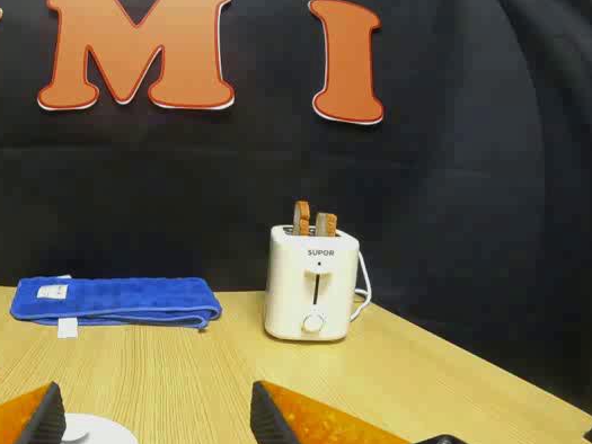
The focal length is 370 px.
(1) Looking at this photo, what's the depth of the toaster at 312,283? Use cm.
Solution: Maybe 49.0 centimetres.
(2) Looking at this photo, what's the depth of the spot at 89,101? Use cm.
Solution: Maybe 55.6 centimetres.
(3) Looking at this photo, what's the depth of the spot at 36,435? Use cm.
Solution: Maybe 7.6 centimetres.
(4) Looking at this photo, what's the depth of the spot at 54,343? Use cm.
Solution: Maybe 37.2 centimetres.
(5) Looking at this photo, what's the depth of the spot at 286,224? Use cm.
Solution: Maybe 72.8 centimetres.
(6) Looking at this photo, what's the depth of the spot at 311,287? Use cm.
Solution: Maybe 49.1 centimetres.
